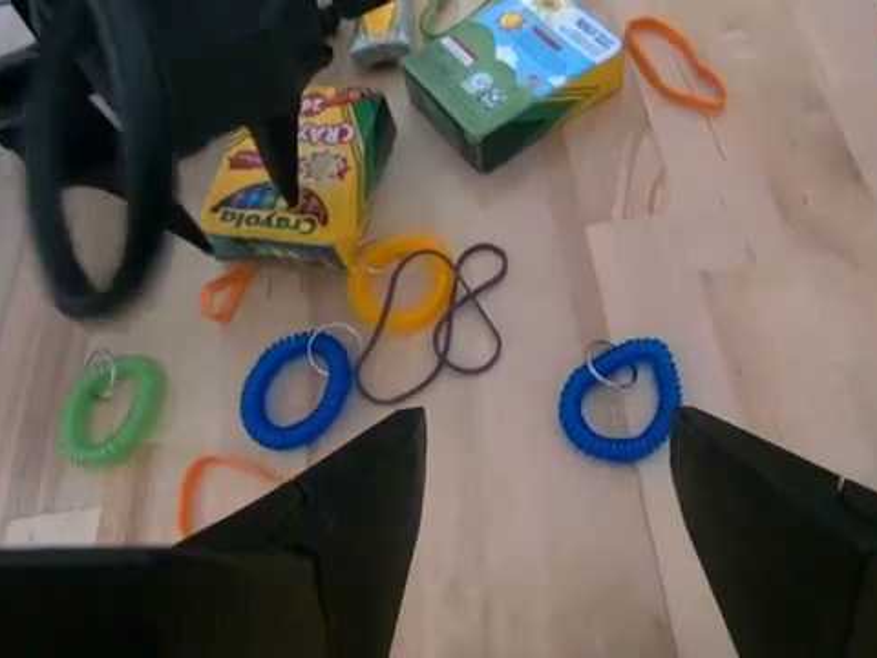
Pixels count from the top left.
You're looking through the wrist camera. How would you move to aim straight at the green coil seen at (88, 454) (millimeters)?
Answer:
left by 194, down by 85
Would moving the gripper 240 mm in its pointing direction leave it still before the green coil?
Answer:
no
